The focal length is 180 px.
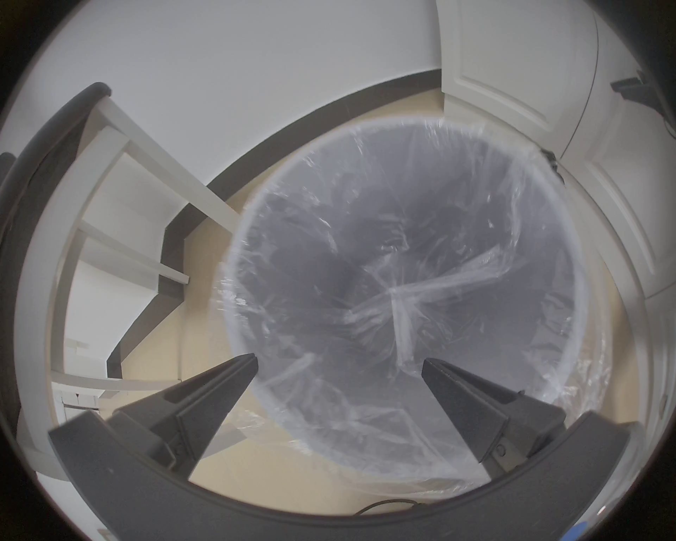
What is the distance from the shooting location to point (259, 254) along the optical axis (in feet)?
0.42

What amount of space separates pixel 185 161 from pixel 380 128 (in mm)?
617

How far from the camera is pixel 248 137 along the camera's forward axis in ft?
1.50

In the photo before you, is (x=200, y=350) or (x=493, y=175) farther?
(x=200, y=350)

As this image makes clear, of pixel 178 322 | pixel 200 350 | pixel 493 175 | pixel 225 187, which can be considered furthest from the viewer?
pixel 225 187

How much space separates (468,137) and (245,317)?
22.2cm

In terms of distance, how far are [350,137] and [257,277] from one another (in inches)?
5.51

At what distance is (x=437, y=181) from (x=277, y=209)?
15.3 cm

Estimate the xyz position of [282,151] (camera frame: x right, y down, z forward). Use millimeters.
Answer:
(-196, -421, 554)

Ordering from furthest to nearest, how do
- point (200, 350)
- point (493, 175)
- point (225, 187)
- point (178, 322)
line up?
1. point (225, 187)
2. point (178, 322)
3. point (200, 350)
4. point (493, 175)

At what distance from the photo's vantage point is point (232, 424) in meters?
0.30

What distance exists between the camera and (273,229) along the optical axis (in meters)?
0.14

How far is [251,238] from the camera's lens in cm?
12.1

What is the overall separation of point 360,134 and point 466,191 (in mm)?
115

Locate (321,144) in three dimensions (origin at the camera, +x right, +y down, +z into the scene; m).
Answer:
(-0.015, -0.109, 0.136)

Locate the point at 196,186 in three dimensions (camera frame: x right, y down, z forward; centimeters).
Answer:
(-20.6, -12.2, 20.6)

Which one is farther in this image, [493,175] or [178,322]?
[178,322]

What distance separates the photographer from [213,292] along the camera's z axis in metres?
0.45

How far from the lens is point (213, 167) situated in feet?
1.56

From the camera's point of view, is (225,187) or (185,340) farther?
(225,187)

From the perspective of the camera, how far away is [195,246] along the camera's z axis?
0.55 m

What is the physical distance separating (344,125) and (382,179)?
0.58m

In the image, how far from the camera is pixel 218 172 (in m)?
0.49
